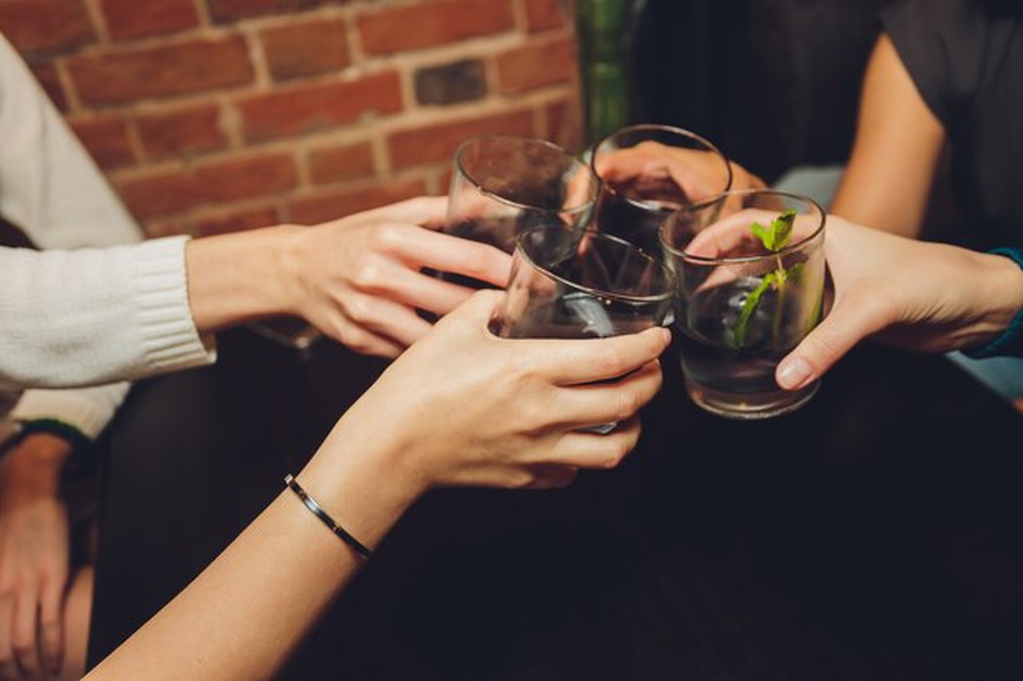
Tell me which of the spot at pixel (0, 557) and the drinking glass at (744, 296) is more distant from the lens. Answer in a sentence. The more distant is the spot at pixel (0, 557).
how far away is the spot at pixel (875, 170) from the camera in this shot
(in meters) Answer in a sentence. The camera is 0.721m from the spot at pixel (875, 170).
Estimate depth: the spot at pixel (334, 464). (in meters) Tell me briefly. 0.444m or so.
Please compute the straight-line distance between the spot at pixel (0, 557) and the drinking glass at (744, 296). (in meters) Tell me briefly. Roughly 0.399m.
